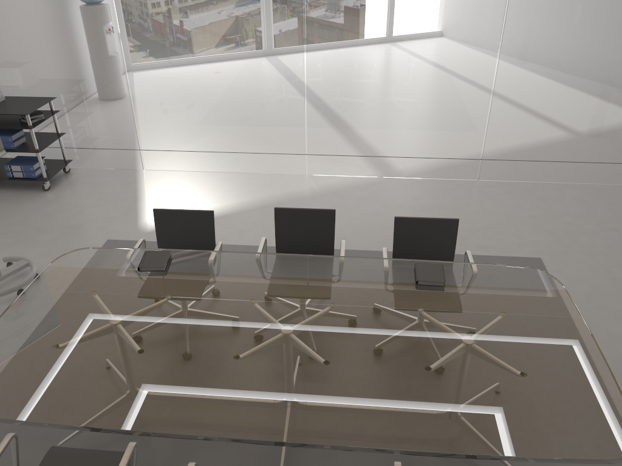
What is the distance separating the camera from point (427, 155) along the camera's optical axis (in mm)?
5780

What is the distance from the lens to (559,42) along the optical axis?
5082 mm

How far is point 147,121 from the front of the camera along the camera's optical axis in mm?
5870

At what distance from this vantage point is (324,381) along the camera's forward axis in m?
2.43

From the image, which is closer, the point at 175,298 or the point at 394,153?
the point at 175,298

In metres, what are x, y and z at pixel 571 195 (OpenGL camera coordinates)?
(2.69, 0.39, -5.56)

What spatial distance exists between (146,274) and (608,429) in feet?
8.03

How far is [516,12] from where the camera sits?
4.98 metres

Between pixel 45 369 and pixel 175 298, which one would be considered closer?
pixel 45 369

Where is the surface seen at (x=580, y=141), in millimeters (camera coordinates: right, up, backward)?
(2775, 948, -5550)

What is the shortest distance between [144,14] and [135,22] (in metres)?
0.13

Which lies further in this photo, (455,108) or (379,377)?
(455,108)

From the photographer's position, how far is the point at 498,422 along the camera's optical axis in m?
2.23

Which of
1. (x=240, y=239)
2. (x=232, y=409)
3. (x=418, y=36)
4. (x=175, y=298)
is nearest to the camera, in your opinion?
(x=232, y=409)

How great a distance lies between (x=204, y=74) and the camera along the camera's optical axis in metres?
5.55

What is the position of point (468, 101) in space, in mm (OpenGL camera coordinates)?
(1586, 1335, -5442)

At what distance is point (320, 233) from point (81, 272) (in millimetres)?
1538

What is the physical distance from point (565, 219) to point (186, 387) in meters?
4.12

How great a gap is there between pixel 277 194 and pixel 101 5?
253 cm

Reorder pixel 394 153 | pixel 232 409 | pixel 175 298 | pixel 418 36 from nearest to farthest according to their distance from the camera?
pixel 232 409, pixel 175 298, pixel 418 36, pixel 394 153

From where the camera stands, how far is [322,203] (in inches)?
214

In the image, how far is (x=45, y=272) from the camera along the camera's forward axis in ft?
10.4

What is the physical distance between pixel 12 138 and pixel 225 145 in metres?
2.15
